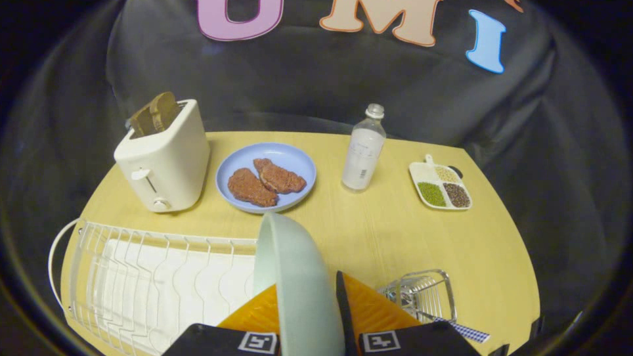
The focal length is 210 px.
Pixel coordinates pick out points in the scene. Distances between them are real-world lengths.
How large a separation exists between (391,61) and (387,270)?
0.636 metres

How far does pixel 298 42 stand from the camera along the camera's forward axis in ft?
1.650

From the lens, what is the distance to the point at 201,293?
241 mm

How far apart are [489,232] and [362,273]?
345 millimetres

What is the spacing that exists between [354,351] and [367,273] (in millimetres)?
275

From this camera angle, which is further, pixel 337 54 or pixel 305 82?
pixel 305 82

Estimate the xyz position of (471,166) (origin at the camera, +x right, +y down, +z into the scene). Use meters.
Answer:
(0.485, -0.053, 0.551)

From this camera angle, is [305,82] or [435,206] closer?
[435,206]

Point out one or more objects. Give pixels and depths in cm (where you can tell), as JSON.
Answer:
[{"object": "table", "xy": [488, 258], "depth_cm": 31.9}, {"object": "white tray", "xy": [440, 186], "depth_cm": 44.7}, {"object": "basket", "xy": [422, 294], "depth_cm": 27.0}, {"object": "blue dish", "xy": [266, 177], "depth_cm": 42.4}, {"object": "clear bottle", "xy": [365, 148]}, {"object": "plate", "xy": [301, 303], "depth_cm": 7.4}]

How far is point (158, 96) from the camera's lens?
0.973ft

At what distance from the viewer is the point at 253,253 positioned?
1.013ft

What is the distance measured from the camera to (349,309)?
87 mm

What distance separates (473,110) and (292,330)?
82.9 cm

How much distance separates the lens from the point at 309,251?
0.109m

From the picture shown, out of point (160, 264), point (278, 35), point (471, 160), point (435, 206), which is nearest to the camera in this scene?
point (160, 264)

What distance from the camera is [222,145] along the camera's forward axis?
1.745ft

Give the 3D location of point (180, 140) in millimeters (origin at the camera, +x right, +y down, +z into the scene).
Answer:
(-223, -74, 299)

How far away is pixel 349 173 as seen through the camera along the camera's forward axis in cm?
40.7
